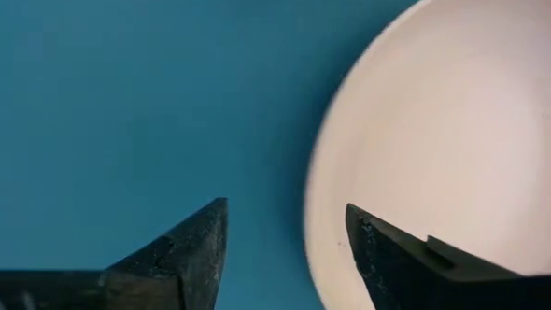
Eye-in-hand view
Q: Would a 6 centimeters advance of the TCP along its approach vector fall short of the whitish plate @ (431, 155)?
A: No.
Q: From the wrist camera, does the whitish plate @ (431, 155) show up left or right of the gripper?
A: right
